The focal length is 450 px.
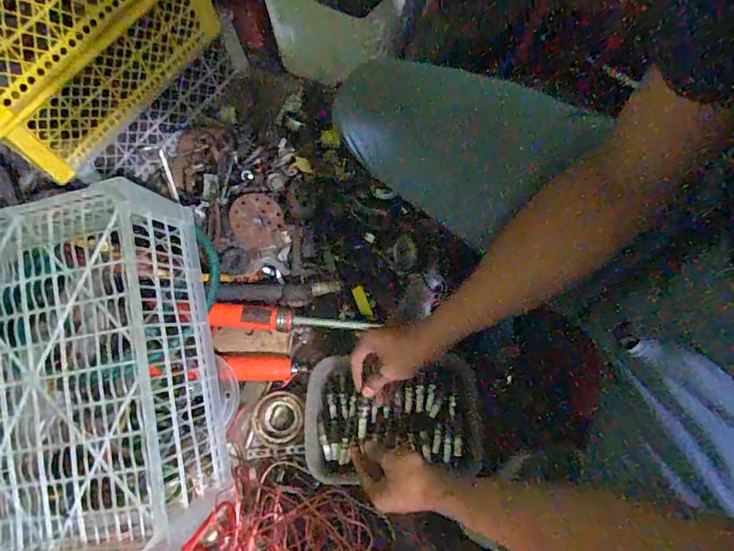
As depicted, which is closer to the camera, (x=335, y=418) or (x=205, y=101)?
(x=335, y=418)

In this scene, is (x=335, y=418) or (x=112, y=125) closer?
(x=335, y=418)

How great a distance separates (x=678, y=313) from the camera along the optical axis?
41.3 cm

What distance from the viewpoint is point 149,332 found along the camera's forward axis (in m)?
0.521

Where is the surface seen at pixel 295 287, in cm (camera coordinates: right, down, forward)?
(-12.0, 2.0, 75.3)

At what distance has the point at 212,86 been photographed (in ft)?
2.987

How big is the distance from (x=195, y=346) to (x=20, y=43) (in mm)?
448

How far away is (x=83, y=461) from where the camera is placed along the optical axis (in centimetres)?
50.2

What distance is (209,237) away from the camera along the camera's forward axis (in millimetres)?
714

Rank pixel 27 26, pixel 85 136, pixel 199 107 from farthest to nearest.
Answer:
pixel 199 107 → pixel 85 136 → pixel 27 26

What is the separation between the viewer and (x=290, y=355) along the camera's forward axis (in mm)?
740

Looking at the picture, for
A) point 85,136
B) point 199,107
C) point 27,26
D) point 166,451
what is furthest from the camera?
point 199,107

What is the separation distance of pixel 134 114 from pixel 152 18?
0.163 m

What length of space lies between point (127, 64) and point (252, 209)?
317mm

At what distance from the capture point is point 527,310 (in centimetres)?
48.8

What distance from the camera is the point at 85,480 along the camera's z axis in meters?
0.498

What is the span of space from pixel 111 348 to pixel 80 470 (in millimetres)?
139

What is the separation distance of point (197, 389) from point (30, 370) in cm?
18.5

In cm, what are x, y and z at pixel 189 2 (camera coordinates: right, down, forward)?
(-30.6, -47.0, 77.2)

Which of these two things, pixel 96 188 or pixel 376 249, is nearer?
pixel 96 188

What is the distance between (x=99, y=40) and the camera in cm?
66.5

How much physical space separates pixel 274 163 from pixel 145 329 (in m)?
0.382

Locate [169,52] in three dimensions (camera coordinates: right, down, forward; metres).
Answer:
(-0.350, -0.395, 0.792)
